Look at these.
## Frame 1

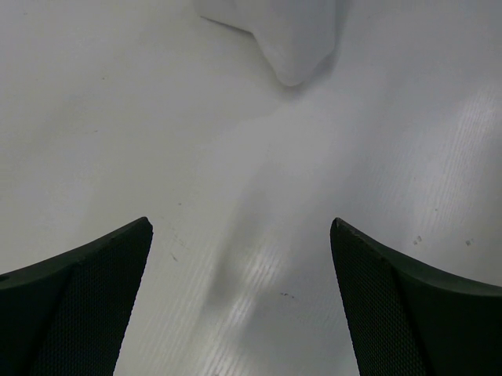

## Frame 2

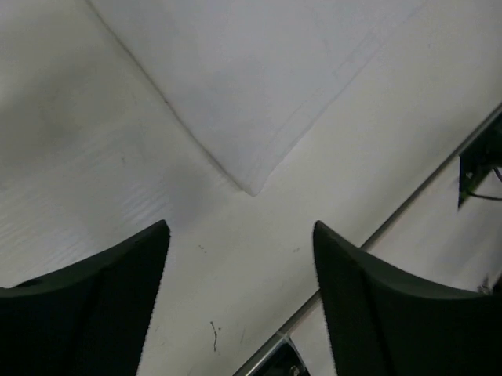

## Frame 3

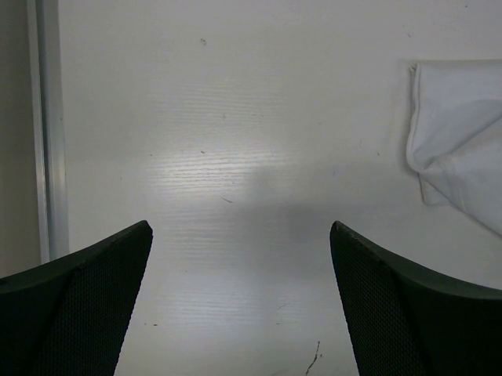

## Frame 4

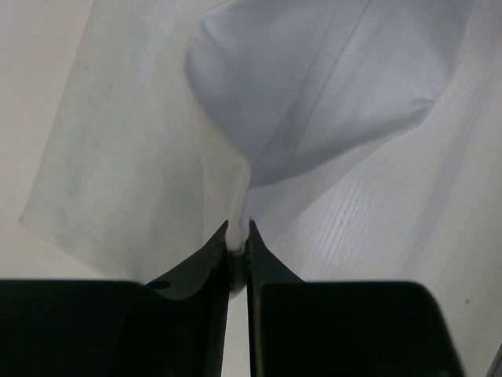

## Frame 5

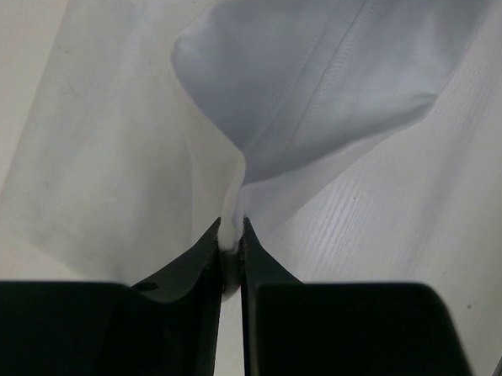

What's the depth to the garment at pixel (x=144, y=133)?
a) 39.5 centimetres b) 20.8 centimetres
b
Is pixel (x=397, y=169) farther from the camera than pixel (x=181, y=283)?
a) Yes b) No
a
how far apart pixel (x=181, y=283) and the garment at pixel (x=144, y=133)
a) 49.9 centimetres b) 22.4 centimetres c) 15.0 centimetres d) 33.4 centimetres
c
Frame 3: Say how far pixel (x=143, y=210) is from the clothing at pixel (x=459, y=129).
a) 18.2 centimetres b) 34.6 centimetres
b
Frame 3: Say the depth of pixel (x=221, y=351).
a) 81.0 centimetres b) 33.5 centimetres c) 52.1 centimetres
b
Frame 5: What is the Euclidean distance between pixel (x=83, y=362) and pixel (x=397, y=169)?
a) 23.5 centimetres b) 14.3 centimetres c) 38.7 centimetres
a
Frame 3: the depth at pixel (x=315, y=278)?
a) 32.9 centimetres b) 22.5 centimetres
a
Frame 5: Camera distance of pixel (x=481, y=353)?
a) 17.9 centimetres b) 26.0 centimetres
b
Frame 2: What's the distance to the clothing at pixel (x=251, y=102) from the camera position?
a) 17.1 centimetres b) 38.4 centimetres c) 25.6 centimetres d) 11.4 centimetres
c
